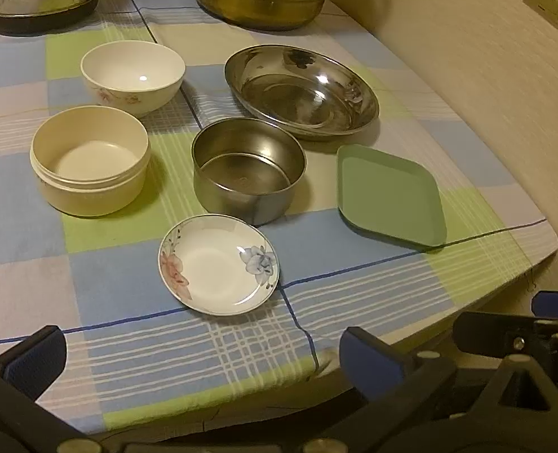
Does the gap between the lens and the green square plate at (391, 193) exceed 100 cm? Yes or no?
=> no
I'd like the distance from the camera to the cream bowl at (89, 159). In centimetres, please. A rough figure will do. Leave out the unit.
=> 40
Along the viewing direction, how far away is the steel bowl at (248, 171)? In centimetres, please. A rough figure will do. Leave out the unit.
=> 45
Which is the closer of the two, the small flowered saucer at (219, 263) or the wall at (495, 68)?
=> small flowered saucer
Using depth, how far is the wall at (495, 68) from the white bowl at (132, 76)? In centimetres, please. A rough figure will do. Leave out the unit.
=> 56
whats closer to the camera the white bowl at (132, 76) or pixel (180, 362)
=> pixel (180, 362)
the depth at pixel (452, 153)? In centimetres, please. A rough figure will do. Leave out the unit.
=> 59
